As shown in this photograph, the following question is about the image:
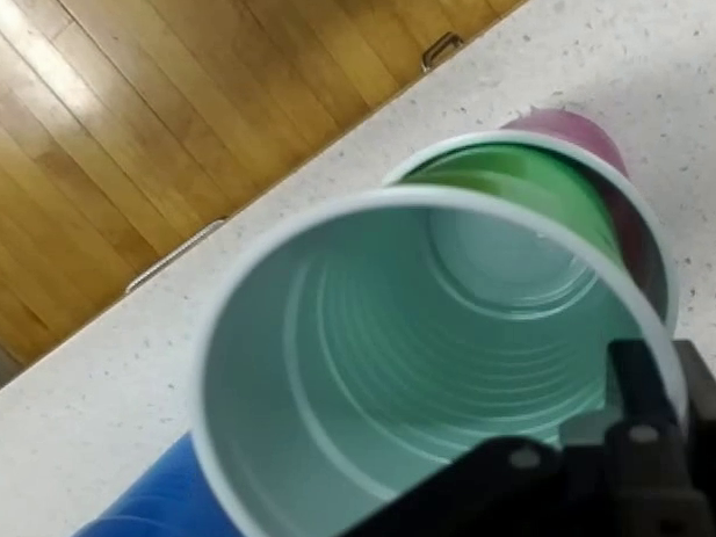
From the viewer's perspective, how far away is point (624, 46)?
1.024 ft

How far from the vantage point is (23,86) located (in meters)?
1.493

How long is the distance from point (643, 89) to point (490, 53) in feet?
0.198

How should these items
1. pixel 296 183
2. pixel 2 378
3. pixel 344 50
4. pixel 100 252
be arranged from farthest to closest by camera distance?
1. pixel 2 378
2. pixel 100 252
3. pixel 344 50
4. pixel 296 183

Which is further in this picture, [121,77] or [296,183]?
[121,77]

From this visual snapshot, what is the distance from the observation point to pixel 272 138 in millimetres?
1369

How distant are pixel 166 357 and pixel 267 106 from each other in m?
0.956

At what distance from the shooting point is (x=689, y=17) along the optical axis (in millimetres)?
301

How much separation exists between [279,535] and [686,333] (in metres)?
0.233

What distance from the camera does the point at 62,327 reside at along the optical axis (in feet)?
5.551

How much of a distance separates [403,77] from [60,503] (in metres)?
0.879

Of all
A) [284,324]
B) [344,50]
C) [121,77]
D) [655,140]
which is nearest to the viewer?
[284,324]

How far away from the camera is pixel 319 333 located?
210mm

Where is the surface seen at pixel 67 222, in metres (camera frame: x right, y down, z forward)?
(-0.491, -0.077, 1.582)

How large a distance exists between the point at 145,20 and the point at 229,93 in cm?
15.8

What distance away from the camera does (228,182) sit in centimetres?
143.2

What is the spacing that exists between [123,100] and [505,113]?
120.0 centimetres

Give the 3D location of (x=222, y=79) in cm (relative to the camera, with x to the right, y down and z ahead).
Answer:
(-19.9, -28.5, 136.2)

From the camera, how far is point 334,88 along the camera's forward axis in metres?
1.296

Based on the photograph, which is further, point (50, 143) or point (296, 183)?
point (50, 143)

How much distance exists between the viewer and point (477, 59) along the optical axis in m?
0.332

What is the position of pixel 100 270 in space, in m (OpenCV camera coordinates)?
(-0.446, 0.007, 1.604)
